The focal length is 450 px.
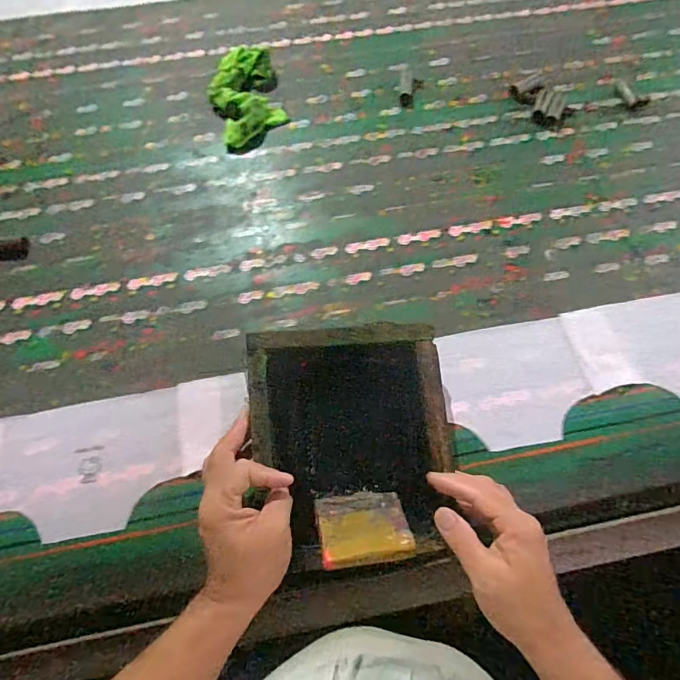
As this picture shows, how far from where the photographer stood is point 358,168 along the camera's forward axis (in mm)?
703

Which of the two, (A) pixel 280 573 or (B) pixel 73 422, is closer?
(A) pixel 280 573

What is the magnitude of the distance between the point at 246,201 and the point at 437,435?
0.444 metres

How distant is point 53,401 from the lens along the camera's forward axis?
0.562 metres

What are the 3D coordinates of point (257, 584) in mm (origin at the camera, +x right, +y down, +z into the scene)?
(-72, 212, 386)

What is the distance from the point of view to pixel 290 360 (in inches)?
18.99

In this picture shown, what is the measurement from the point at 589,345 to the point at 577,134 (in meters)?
0.383

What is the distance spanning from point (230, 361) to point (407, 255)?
0.938 feet

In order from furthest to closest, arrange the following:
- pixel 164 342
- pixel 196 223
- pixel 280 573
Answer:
pixel 196 223
pixel 164 342
pixel 280 573

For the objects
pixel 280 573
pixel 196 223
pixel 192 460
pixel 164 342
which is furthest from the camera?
pixel 196 223

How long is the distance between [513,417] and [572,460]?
3.21 inches

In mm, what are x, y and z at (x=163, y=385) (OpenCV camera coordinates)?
(-219, 56, 554)

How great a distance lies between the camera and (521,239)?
644 mm

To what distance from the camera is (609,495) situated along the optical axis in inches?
20.14

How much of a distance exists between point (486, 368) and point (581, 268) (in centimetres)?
21.2

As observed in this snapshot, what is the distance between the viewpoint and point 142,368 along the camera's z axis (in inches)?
22.21

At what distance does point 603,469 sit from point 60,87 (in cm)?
102.7

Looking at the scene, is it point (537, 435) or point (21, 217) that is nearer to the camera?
point (537, 435)

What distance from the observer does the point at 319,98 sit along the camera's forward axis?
764mm

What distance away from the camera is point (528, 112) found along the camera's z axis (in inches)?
29.16

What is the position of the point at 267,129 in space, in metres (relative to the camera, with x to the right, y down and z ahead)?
(-0.118, -0.340, 0.721)

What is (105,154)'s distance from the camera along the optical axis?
718 mm

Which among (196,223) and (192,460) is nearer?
(192,460)
